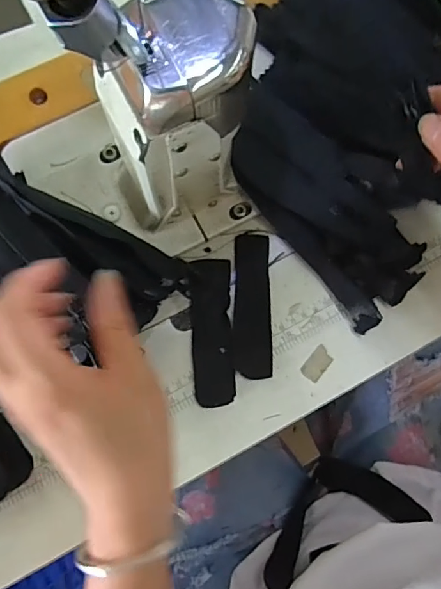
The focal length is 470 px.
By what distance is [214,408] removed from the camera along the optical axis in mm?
360

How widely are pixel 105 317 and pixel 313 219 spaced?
18.3cm

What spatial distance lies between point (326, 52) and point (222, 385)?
0.277 m

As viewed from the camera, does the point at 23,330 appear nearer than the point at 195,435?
Yes

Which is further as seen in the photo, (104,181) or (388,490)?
(388,490)

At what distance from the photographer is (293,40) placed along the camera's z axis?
1.287ft

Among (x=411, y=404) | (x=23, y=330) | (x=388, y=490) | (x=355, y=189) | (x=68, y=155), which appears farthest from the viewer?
(x=411, y=404)

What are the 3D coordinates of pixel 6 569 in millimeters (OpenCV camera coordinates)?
(-150, 194, 341)

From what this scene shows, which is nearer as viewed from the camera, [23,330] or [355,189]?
[23,330]

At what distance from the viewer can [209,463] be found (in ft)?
1.152

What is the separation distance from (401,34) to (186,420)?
0.340 meters

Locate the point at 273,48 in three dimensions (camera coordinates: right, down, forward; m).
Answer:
(0.045, -0.203, 0.396)

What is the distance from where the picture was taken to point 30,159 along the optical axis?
0.388m

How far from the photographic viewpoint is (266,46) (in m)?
0.398

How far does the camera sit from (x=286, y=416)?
355mm

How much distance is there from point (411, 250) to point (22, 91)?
0.337 meters

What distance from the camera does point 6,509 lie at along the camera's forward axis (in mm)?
358

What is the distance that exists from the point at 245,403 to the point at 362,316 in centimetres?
11.1

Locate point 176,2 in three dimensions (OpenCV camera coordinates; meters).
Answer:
(-0.018, -0.125, 0.208)

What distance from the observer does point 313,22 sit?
1.278 feet

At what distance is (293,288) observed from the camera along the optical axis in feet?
1.242

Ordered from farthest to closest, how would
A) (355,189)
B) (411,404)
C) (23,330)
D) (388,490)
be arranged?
(411,404), (388,490), (355,189), (23,330)

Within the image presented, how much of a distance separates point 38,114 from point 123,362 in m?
0.247
